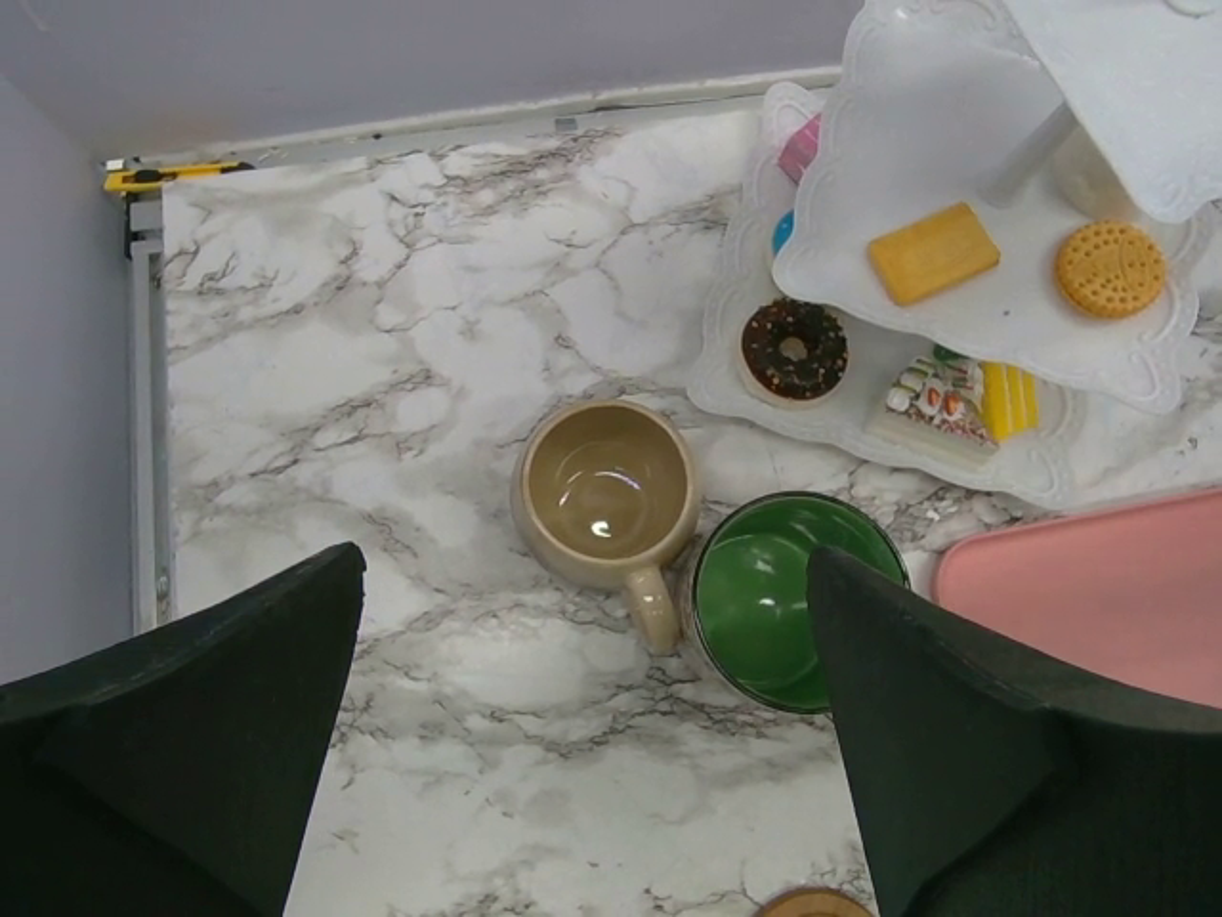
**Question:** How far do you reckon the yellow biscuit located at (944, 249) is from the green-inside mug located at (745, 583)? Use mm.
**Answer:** About 208mm

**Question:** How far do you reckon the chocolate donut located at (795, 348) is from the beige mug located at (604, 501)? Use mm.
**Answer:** About 151mm

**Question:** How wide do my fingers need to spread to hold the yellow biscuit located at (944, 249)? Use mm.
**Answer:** About 34mm

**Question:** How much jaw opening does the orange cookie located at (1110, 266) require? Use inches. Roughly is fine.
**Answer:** About 2in

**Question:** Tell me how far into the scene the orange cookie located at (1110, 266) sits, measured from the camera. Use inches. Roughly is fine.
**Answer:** About 14in

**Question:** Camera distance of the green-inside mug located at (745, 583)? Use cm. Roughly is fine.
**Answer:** About 44cm

